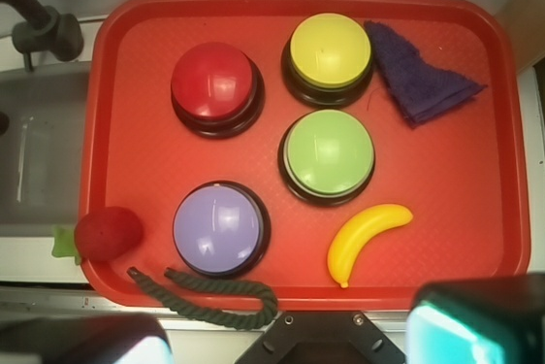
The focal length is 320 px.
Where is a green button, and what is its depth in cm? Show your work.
Pixel: (329, 154)
Opposite edges: (328, 110), (328, 204)
Size in the image = 204 − 110 = 94 px
Physical size ≈ 8.1 cm
Distance = focal length × physical size ÷ size in the image = 320 × 8.1 ÷ 94 = 27.6 cm
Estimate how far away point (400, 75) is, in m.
0.29
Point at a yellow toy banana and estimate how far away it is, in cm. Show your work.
Pixel: (365, 236)
Opposite edges: (329, 272), (395, 204)
Size in the image = √((395 − 329)² + (272 − 204)²) = 95 px
Physical size ≈ 8.3 cm
Distance = focal length × physical size ÷ size in the image = 320 × 8.3 ÷ 95 = 28.0 cm
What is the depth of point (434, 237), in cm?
29.7
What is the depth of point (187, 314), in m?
0.27
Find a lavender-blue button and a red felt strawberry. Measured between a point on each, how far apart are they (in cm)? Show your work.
Lavender-blue button: at (219, 226), depth ≈ 26.1 cm
Red felt strawberry: at (108, 232), depth ≈ 26.0 cm
Difference in the image plane ≈ 9.4 cm
Depth difference = 26.1 − 26.0 = 0.1 cm
Total distance = √(difference in the image plane² + depth difference²) = √(9.4² + 0.1²) = 9.4 cm
